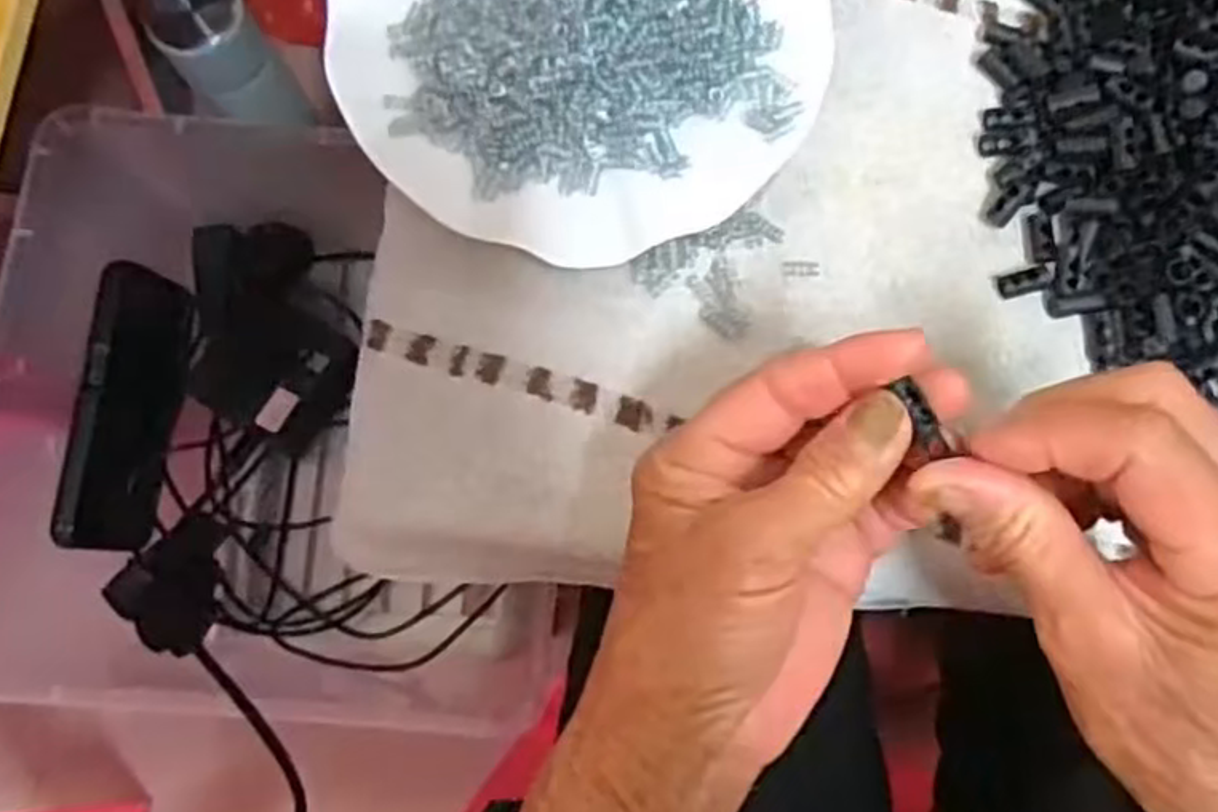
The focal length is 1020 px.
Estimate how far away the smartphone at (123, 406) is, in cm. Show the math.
Edges: (153, 270), (96, 550)
Physical size across the view ≈ 16.8 cm
Apparent size = √((153 - 96)² + (550 - 270)²) = 286 px
Depth = focal length × physical size / apparent size = 1020 × 16.8 / 286 = 59.9 cm
